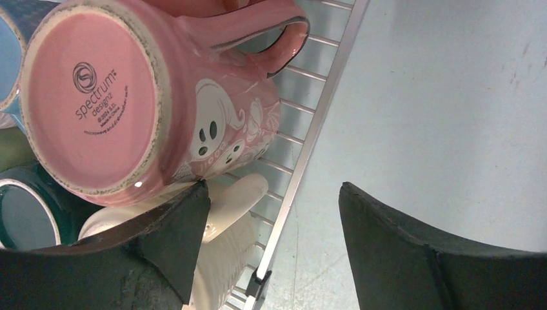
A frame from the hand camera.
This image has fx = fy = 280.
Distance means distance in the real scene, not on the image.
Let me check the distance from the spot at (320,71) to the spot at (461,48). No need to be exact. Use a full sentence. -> The straight-line distance between the spot at (320,71) and the spot at (461,48) is 102 mm.
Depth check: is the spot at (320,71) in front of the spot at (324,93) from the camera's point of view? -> nope
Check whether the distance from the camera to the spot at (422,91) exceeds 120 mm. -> yep
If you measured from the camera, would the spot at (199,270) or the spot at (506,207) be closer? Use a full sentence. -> Looking at the spot at (199,270) and the spot at (506,207), what sits nearer the lens is the spot at (199,270).
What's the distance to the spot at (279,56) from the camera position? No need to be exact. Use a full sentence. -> The spot at (279,56) sits 185 mm from the camera.
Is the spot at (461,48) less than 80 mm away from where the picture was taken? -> nope
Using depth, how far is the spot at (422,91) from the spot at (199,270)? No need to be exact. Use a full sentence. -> The segment joining the spot at (422,91) and the spot at (199,270) has a length of 198 mm.
